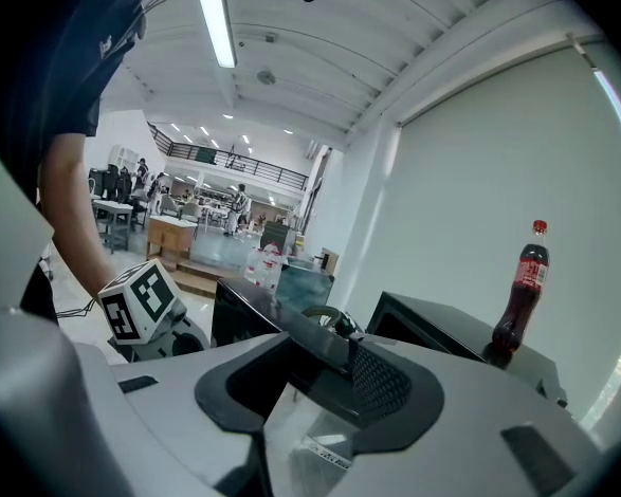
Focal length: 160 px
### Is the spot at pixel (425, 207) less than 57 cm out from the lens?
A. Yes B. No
B

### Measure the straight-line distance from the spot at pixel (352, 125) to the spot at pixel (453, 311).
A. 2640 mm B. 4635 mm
A

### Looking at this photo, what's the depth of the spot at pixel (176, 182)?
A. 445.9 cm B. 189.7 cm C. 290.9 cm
A

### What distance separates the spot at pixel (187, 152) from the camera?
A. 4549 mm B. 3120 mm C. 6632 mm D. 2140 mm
A

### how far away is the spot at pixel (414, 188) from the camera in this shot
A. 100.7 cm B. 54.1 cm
A

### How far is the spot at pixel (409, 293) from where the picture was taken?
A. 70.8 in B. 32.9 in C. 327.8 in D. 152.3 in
B

